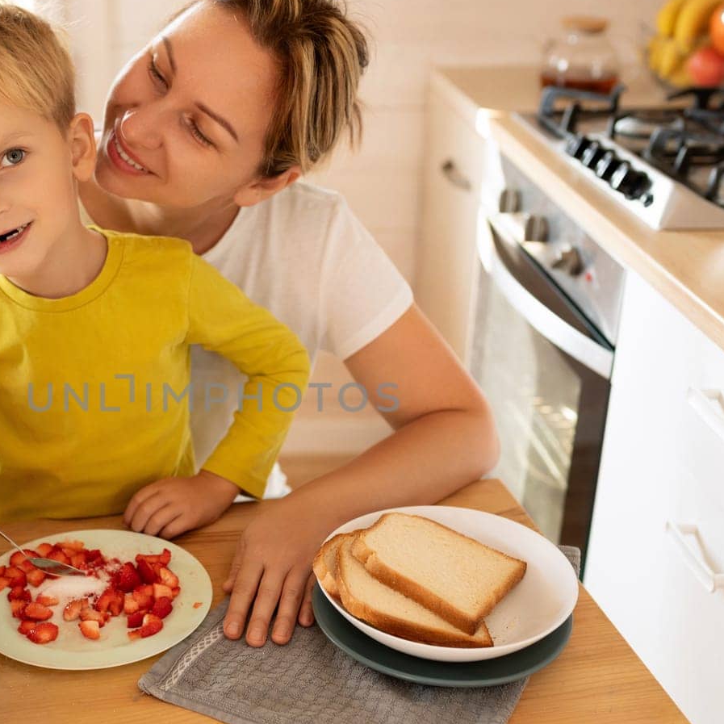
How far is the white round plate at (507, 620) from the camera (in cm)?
98.0
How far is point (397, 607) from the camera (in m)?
0.926
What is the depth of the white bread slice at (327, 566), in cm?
98.0
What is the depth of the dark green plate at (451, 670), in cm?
89.9
